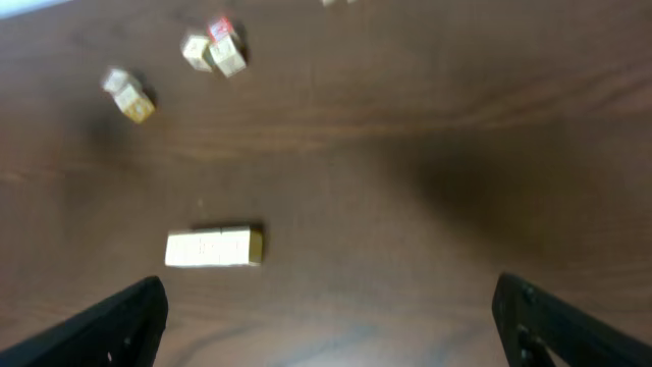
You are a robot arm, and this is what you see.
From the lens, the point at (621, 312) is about 0.246 meters away.
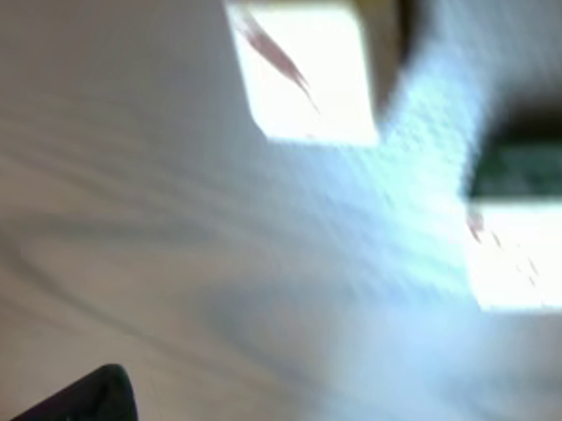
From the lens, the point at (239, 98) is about 0.183 meters away.
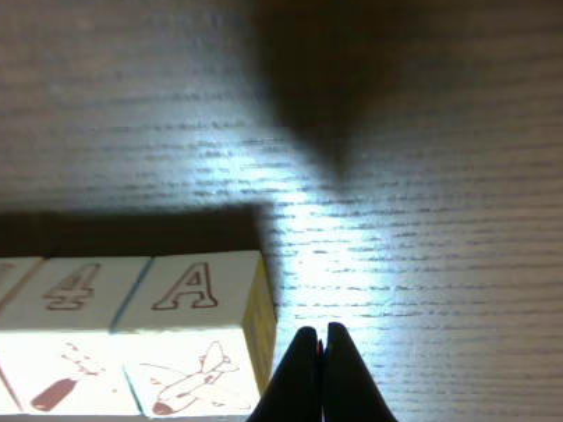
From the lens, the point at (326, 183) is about 0.112 meters away.
